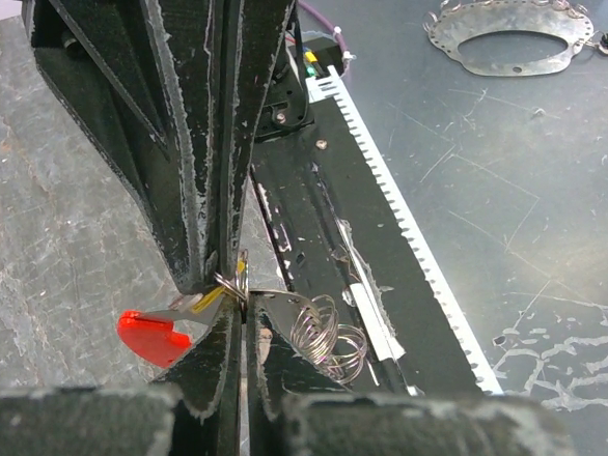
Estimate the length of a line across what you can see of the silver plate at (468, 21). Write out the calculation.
Physical span ≈ 17.0 cm
Opposite edges: (430, 38), (590, 38)
Apparent span = 590 − 430 = 160 px
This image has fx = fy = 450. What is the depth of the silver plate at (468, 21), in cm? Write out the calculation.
Distance from the camera = focal length × physical span ÷ apparent span = 450 × 17.0 ÷ 160 = 47.8 cm
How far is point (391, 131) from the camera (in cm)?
46.6
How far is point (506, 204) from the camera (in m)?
0.410
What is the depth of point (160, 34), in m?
0.081
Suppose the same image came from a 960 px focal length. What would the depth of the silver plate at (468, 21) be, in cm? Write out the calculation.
Distance from the camera = focal length × physical span ÷ apparent span = 960 × 17.0 ÷ 160 = 102.0 cm
